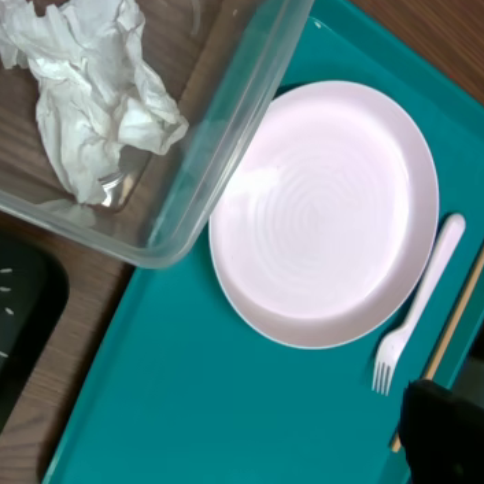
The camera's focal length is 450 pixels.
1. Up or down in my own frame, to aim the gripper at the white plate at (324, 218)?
down
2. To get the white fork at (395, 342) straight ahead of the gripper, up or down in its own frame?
down
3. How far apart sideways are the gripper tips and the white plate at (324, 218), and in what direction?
3.9 inches to the right
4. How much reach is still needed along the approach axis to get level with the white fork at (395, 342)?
8.6 inches
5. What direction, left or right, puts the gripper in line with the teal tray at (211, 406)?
right
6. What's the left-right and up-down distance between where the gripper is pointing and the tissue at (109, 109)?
1.9 inches to the left, then 1.0 inches up
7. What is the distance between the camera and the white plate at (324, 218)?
12.9 inches
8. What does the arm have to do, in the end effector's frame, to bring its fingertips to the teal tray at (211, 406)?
0.6 inches to the right, then 7.2 inches down, then 6.7 inches forward
